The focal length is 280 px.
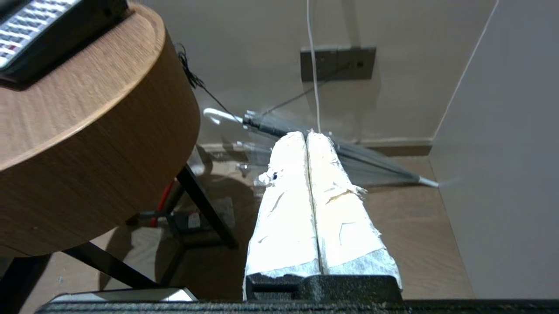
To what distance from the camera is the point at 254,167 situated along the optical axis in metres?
0.85

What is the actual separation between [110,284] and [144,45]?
0.74m

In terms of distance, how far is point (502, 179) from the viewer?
0.55 meters

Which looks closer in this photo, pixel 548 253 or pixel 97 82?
pixel 97 82

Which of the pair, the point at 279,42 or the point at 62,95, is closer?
the point at 62,95

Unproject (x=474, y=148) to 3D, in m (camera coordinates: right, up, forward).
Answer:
(0.457, 0.024, 0.652)

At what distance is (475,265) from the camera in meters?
0.69

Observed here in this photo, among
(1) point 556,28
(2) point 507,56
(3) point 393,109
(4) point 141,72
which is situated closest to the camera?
(4) point 141,72

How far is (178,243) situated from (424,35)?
32.90 inches

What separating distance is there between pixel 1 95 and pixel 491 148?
0.83m

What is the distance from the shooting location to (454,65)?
65.5 cm

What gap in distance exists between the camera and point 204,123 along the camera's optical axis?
2.903 feet

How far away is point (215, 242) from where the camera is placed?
2.658ft

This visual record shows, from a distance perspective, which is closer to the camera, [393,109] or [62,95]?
[62,95]

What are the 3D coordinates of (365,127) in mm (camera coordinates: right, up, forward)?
(262, 96, 858)

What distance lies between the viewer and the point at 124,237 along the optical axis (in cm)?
87.3

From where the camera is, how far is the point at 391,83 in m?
0.71

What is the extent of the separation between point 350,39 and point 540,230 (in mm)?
505

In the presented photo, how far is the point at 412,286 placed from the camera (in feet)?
2.38

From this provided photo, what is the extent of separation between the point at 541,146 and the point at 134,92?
61.4cm

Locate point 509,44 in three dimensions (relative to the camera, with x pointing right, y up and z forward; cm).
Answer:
(42.4, 21.1, 50.9)

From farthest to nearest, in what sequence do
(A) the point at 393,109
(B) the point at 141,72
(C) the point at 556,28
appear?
1. (A) the point at 393,109
2. (C) the point at 556,28
3. (B) the point at 141,72
